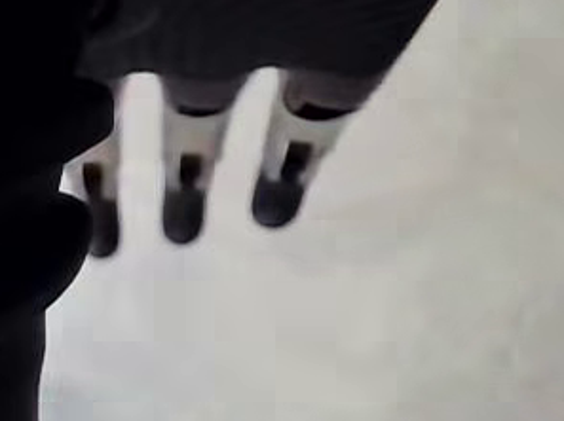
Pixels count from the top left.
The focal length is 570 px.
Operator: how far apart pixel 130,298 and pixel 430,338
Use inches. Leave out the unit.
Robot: 6.2
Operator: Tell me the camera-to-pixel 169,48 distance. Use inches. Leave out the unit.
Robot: 3.5
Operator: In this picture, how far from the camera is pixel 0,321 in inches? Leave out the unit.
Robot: 2.3
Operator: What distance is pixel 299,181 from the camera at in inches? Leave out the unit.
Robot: 6.0
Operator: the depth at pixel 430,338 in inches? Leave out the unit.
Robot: 12.6
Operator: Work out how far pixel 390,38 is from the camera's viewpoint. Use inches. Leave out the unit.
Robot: 3.8
